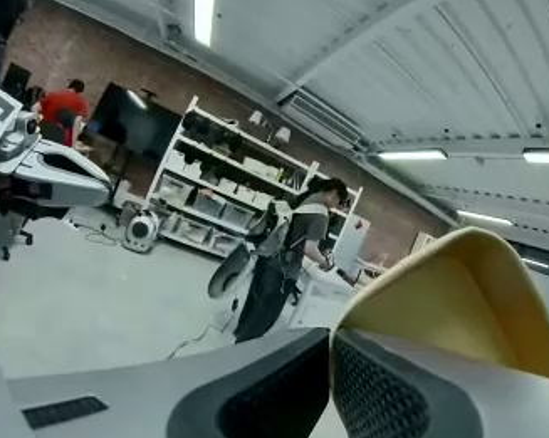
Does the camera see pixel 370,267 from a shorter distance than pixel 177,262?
No
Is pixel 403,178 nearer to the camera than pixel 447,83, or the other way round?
pixel 447,83
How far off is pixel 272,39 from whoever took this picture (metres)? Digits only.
2.9
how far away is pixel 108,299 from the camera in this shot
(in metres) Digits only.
2.1
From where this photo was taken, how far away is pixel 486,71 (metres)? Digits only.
1.5
